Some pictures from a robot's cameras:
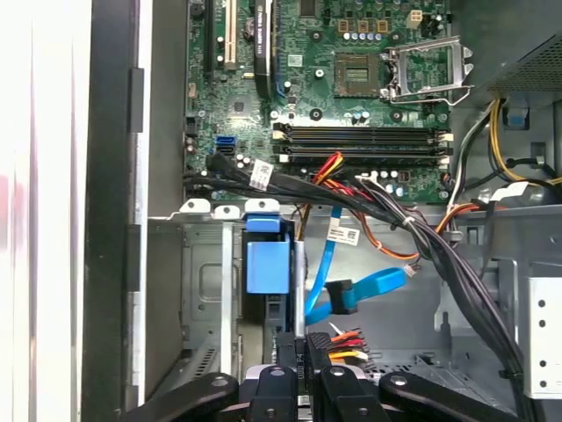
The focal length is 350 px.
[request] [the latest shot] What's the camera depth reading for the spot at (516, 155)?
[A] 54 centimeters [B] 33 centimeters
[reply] [B] 33 centimeters
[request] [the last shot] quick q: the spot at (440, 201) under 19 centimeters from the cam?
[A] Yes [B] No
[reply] [B] No
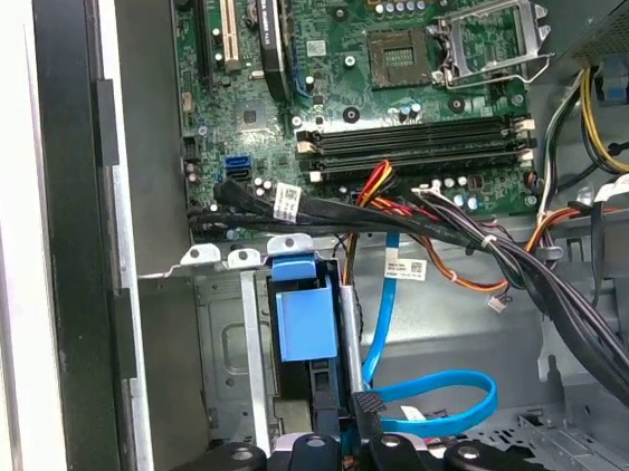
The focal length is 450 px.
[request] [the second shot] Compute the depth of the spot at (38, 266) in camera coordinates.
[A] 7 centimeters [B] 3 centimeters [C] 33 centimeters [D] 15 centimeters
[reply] [C] 33 centimeters
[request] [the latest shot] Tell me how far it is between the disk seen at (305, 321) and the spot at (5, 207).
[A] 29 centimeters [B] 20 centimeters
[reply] [A] 29 centimeters
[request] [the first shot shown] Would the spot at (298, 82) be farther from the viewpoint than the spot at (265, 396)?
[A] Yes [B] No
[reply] [A] Yes
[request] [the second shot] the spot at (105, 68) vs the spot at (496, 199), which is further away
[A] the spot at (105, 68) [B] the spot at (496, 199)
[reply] [B] the spot at (496, 199)
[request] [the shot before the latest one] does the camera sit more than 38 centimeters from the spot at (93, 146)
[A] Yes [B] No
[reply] [B] No
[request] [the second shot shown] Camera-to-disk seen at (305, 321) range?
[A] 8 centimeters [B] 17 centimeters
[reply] [B] 17 centimeters
